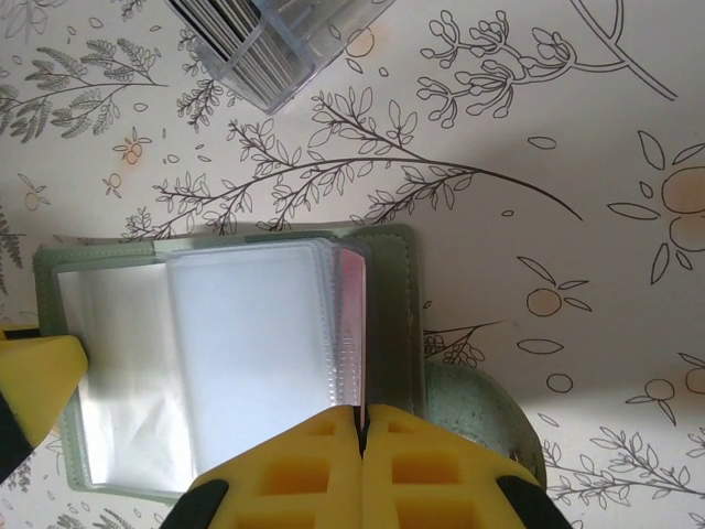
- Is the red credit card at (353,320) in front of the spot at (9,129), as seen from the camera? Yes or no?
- yes
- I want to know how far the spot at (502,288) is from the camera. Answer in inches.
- 5 in
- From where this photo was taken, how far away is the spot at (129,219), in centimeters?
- 17 cm
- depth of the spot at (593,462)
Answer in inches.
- 5 in
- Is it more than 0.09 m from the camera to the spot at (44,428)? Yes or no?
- yes
